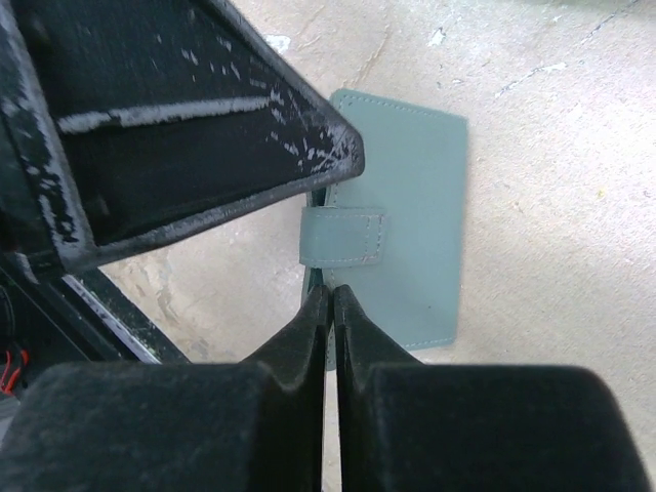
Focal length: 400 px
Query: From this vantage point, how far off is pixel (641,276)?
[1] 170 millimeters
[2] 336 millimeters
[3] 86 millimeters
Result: 1
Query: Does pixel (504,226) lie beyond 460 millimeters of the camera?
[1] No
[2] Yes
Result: 1
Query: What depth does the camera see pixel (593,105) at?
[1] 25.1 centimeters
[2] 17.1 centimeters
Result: 2
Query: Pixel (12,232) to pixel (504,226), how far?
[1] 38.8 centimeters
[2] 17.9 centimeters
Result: 2
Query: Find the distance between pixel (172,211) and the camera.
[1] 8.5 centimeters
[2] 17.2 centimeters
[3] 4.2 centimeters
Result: 1
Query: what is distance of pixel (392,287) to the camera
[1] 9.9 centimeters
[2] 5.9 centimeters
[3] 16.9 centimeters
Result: 3
